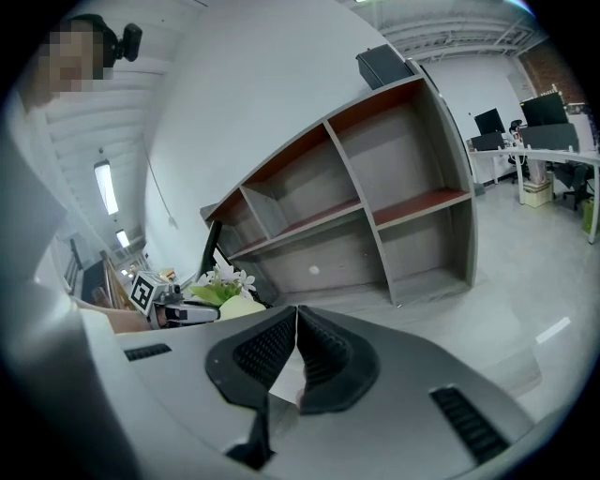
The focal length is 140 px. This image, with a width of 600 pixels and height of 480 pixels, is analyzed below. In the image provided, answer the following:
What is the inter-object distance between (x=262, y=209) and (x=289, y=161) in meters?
0.19

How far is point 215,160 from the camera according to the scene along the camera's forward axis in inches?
24.50

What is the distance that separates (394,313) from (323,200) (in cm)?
43.2

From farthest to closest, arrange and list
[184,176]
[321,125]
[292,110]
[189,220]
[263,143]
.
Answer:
1. [189,220]
2. [184,176]
3. [263,143]
4. [292,110]
5. [321,125]

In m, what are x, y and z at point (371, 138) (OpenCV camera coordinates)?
(0.206, -0.289, 0.335)

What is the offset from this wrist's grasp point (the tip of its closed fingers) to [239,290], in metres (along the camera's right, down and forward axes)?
(-0.147, 0.079, 0.224)

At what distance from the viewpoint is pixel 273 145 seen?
468 millimetres

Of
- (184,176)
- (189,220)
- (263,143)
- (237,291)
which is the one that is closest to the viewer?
(237,291)

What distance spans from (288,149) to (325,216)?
20.6cm

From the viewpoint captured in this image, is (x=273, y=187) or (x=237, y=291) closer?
(x=237, y=291)

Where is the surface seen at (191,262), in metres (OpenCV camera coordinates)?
(-1.204, 0.277, 1.332)

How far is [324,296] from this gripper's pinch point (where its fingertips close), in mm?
541

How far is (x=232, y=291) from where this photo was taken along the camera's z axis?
0.31m

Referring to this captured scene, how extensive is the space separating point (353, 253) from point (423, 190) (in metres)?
0.31

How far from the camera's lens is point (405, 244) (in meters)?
0.42

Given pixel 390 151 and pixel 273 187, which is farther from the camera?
pixel 273 187

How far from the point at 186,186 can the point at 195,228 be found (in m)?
0.34

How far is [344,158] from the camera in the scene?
280 millimetres

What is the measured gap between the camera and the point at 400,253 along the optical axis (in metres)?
0.43

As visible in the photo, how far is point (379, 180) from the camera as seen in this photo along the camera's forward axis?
377 millimetres

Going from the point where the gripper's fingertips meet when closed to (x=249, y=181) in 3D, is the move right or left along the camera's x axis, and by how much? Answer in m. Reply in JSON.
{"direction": "left", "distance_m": 0.158}

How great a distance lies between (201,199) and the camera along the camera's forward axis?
2.634 feet

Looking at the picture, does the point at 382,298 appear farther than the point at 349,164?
Yes

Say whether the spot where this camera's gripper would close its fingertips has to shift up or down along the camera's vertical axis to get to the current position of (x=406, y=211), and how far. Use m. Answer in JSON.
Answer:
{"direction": "up", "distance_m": 0.118}

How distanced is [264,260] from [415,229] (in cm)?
67.4

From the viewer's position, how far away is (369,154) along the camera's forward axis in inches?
14.06

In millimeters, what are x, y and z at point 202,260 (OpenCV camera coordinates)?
(-382, 86, 482)
